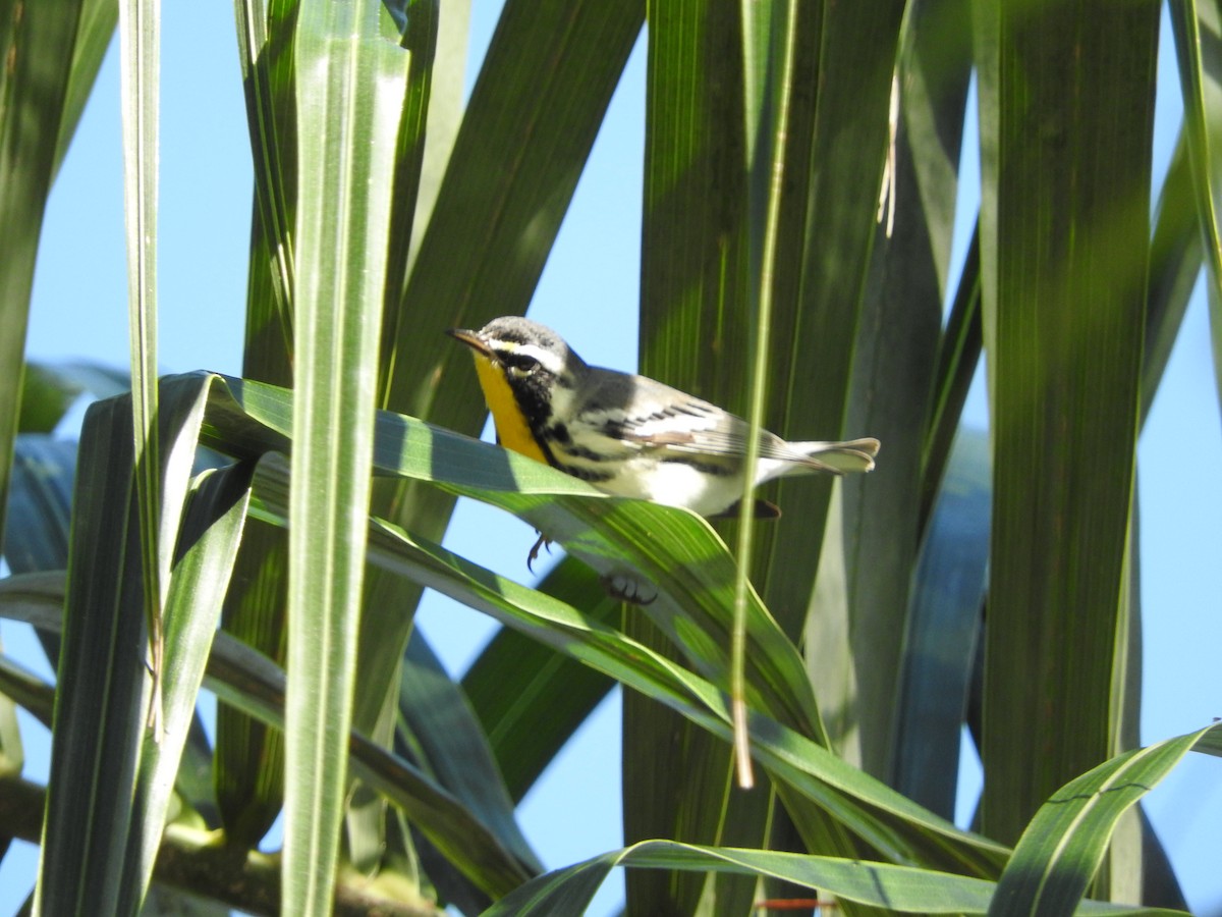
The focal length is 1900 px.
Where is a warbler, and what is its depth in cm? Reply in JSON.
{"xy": [631, 426], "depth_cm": 54.0}
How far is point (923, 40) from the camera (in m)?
0.446
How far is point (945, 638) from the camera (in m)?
0.470
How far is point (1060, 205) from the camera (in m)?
0.382
